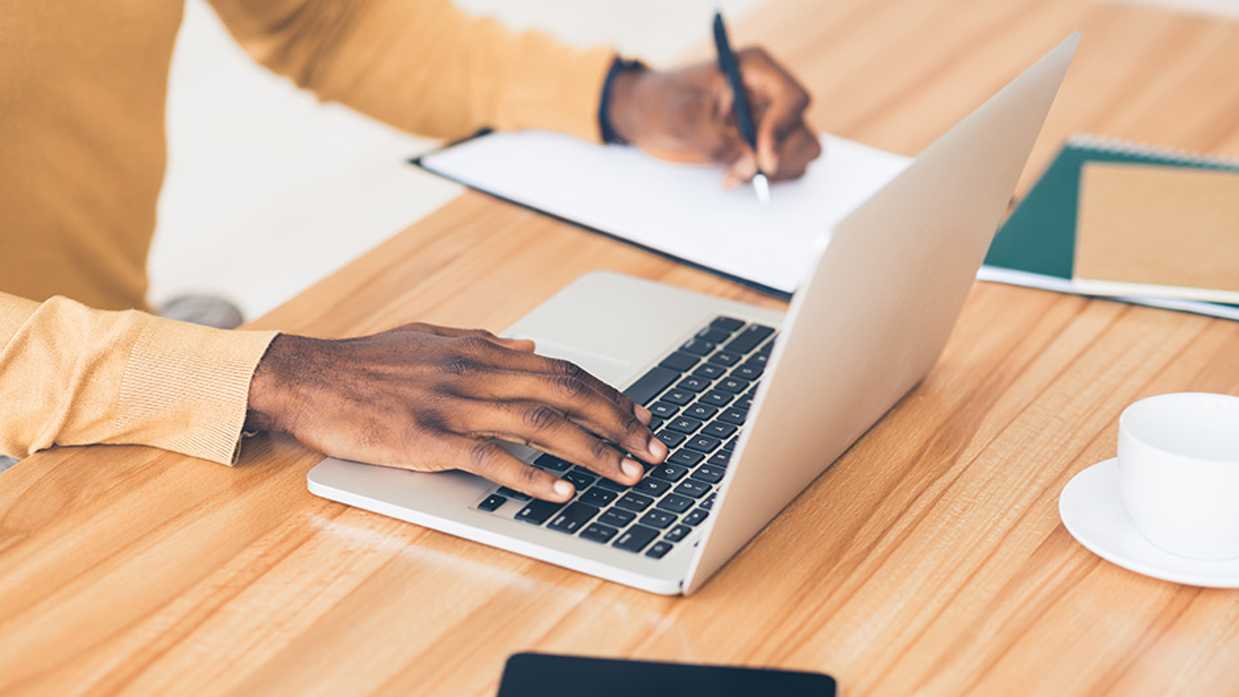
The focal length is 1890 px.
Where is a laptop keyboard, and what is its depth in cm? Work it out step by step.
Position in the image: (691, 440)
Opposite edges: (577, 535), (773, 330)
Apparent span = √((773 - 577)² + (535 - 330)²) = 284 px
True span ≈ 13.8 cm
Depth = focal length · true span / apparent span = 1890 · 13.8 / 284 = 91.8 cm
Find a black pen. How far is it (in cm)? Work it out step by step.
Position in the image: (738, 100)
Opposite edges: (715, 5), (765, 203)
Apparent span = √((765 - 715)² + (203 - 5)²) = 204 px
True span ≈ 13.1 cm
Depth = focal length · true span / apparent span = 1890 · 13.1 / 204 = 121.4 cm
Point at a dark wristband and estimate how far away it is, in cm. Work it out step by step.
Position in the image: (606, 98)
Opposite edges: (604, 141), (622, 58)
Apparent span = √((622 - 604)² + (141 - 58)²) = 85 px
True span ≈ 5.6 cm
Depth = focal length · true span / apparent span = 1890 · 5.6 / 85 = 124.5 cm
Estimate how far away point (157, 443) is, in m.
0.943
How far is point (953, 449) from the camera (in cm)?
93.8
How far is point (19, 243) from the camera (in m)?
1.170
